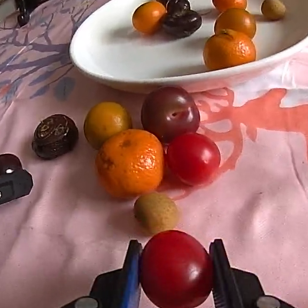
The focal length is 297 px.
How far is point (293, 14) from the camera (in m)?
0.257
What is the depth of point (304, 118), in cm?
19.6
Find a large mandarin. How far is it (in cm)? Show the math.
Pixel: (129, 163)
Endpoints: (98, 174), (163, 152)
Size in the image = √((163 − 98)² + (174 − 152)²) = 69 px
Physical size ≈ 4.0 cm
Distance = focal length × physical size ÷ size in the image = 297 × 4.0 ÷ 69 = 17.2 cm
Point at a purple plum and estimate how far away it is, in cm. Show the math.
Pixel: (170, 113)
Endpoints: (142, 125), (194, 102)
Size in the image = √((194 − 142)² + (125 − 102)²) = 57 px
Physical size ≈ 3.7 cm
Distance = focal length × physical size ÷ size in the image = 297 × 3.7 ÷ 57 = 19.3 cm
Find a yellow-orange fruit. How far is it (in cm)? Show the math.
Pixel: (107, 122)
Endpoints: (84, 134), (125, 108)
Size in the image = √((125 − 84)² + (134 − 108)²) = 49 px
Physical size ≈ 3.5 cm
Distance = focal length × physical size ÷ size in the image = 297 × 3.5 ÷ 49 = 21.2 cm
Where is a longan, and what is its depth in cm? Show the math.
Pixel: (156, 213)
Endpoints: (135, 219), (176, 205)
Size in the image = √((176 − 135)² + (219 − 205)²) = 43 px
Physical size ≈ 2.4 cm
Distance = focal length × physical size ÷ size in the image = 297 × 2.4 ÷ 43 = 16.6 cm
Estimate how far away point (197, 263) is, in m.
0.105
